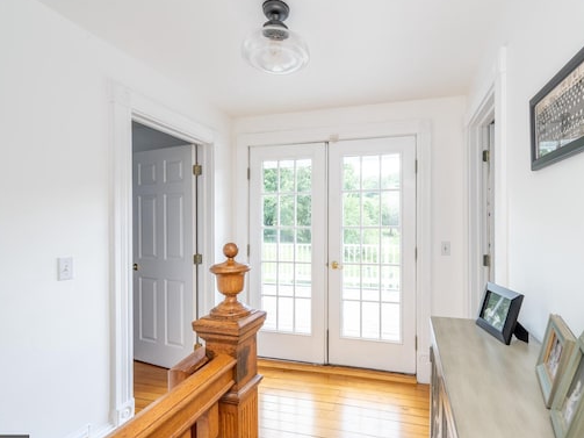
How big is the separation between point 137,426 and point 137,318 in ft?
9.40

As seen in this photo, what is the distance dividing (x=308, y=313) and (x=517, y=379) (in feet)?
7.43

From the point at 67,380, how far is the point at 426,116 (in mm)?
2813

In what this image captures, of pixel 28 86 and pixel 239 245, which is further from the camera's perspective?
pixel 239 245

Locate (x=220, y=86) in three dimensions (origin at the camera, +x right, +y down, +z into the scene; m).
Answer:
(-0.52, -0.97, 2.43)

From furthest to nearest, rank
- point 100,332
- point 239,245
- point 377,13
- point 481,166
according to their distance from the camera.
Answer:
point 239,245 > point 481,166 > point 100,332 > point 377,13

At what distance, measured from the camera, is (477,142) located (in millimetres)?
2221

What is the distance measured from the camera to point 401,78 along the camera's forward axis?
2.16m

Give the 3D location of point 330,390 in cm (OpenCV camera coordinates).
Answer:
(30, 129, 246)

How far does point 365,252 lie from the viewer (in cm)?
273

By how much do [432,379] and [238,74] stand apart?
2.08 metres

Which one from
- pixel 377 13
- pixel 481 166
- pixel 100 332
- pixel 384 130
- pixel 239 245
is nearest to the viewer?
pixel 377 13

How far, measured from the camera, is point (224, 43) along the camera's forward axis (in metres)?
1.82

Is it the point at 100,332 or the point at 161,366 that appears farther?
the point at 161,366

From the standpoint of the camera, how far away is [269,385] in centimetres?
260

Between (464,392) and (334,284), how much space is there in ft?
6.94

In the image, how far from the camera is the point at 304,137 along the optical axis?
113 inches

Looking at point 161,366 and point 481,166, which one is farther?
point 161,366

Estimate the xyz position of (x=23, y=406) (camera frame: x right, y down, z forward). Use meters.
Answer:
(-1.13, 0.79, 1.51)

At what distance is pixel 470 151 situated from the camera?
2.25 meters

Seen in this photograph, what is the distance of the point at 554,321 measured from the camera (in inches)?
28.8

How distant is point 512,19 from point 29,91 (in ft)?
6.87

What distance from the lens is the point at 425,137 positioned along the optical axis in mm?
2509
